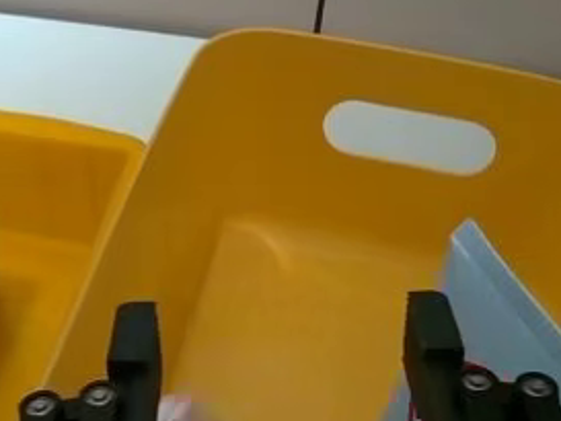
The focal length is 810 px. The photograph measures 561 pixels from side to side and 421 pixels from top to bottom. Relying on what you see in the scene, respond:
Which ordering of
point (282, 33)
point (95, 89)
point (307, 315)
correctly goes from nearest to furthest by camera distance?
point (282, 33)
point (307, 315)
point (95, 89)

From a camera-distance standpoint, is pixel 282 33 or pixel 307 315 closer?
pixel 282 33

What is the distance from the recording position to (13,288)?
1.247ft

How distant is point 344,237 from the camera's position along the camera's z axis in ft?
1.403

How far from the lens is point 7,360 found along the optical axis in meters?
0.352

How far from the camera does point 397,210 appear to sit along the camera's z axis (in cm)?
41.1

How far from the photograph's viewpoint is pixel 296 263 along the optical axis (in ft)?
1.383

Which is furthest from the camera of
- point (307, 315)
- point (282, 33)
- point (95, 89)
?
point (95, 89)

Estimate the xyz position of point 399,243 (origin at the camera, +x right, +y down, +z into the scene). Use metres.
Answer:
(0.062, 0.017, 0.424)

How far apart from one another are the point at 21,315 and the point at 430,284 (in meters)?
0.204

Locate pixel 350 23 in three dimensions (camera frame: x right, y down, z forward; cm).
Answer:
(4.6, -12.3, 53.8)

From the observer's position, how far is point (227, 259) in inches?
16.26

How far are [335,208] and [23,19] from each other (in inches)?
10.69

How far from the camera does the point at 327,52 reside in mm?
358

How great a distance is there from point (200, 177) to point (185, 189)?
2.2 centimetres

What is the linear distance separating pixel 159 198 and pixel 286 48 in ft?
0.320

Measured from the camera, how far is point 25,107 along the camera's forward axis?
483 millimetres

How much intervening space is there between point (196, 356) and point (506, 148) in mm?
171

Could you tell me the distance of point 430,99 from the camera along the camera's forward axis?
364mm

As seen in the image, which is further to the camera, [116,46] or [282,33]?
[116,46]

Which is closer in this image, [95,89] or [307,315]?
[307,315]

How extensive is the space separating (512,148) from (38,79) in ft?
0.965

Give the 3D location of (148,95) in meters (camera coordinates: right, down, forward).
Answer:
(-0.083, -0.072, 0.508)
